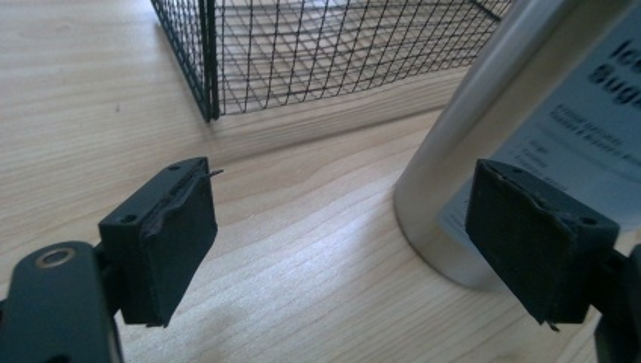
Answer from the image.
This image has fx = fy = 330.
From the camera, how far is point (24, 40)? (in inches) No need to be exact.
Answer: about 8 inches
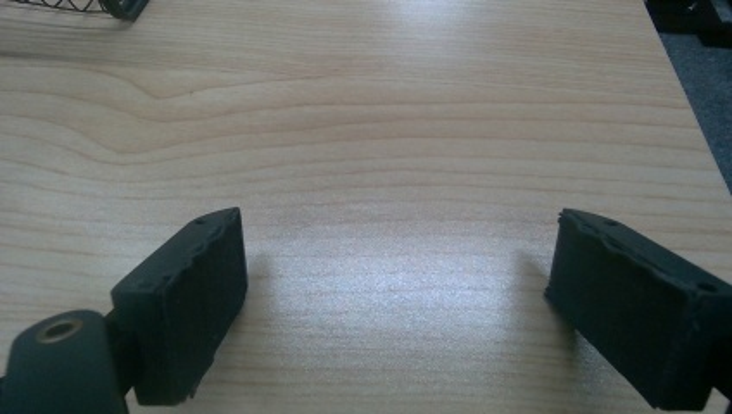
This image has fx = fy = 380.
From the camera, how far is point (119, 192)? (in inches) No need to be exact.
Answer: about 5 inches
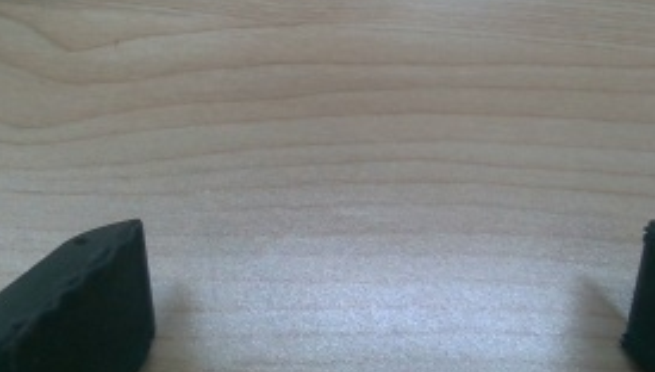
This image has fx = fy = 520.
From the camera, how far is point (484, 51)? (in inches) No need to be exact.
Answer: about 5 inches
